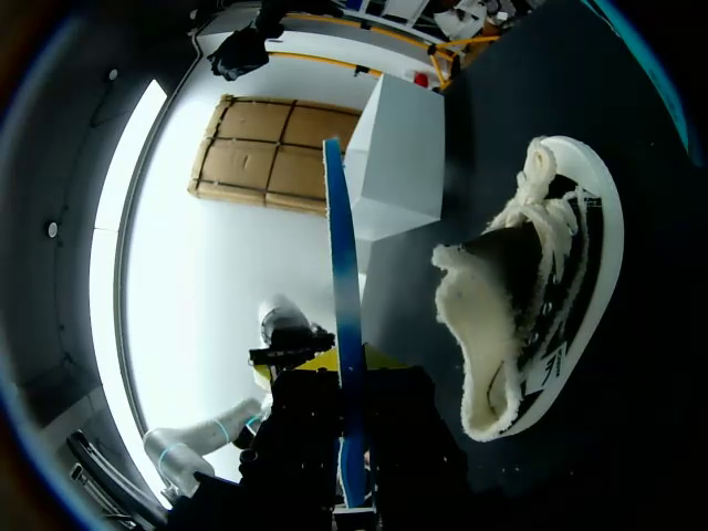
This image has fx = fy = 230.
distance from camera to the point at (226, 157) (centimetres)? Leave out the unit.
126.1
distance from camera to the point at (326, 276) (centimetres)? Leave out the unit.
153.7
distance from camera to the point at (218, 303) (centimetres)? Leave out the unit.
137.9
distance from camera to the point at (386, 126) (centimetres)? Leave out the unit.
34.6
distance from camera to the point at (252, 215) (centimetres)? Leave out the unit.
142.5
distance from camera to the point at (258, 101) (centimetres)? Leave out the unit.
128.9
